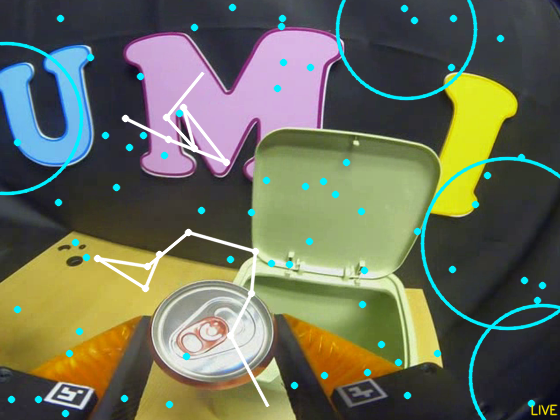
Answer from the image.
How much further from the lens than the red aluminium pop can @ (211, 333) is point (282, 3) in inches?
7.3
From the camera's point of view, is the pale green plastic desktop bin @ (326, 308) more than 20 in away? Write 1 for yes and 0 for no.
0
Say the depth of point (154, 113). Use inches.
16.5
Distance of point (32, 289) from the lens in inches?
19.6
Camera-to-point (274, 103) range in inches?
15.6
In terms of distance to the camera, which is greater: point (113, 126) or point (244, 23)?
point (113, 126)
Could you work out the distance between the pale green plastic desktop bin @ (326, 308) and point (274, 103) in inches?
13.7
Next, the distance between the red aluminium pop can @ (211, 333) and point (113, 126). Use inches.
19.0
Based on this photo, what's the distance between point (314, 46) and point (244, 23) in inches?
4.2
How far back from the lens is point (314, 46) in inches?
13.3
